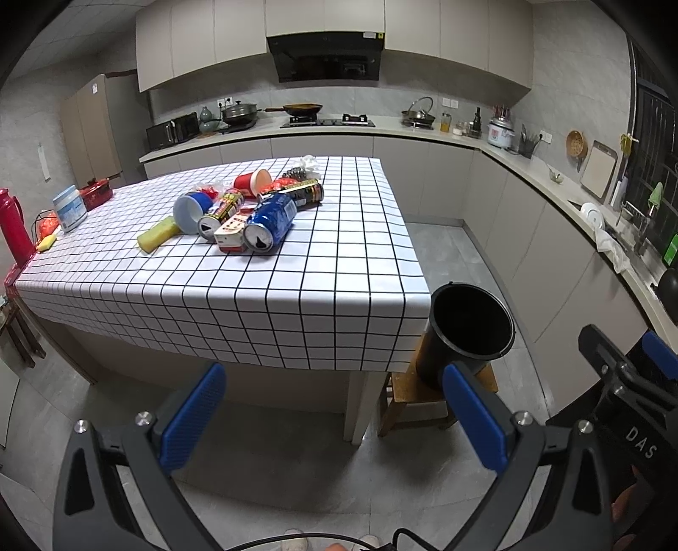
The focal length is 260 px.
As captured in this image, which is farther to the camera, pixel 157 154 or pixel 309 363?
pixel 157 154

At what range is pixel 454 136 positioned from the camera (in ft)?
5.362

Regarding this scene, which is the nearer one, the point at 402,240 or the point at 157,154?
the point at 402,240

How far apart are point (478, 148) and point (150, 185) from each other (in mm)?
2047

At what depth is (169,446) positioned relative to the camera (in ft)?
0.192

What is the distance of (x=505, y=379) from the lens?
1053 millimetres

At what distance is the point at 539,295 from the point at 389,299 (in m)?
1.288

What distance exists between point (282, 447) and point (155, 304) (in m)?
0.848

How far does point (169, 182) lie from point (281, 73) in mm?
1748

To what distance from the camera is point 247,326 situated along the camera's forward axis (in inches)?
12.82

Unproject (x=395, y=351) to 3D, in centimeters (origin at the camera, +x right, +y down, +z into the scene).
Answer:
(9.0, 8.8, 34.7)

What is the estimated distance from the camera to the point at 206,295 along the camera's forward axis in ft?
0.983

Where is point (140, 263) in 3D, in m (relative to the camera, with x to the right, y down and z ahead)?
(-0.328, -0.044, 0.355)

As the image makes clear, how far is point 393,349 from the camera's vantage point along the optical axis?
1.128 feet

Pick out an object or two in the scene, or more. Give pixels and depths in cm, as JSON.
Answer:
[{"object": "small carton", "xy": [231, 233], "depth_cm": 34.8}, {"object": "blue can", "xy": [271, 223], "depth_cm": 34.1}, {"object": "counter", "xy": [321, 271], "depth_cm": 32.7}, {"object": "yellow sponge", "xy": [158, 235], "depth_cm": 39.2}, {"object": "blue cup", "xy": [190, 211], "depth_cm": 40.1}, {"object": "red cup", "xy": [254, 182], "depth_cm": 47.1}]

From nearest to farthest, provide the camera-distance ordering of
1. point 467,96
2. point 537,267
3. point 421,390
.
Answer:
point 421,390
point 537,267
point 467,96

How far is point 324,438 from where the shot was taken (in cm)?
92.6

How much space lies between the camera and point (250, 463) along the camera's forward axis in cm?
82.8
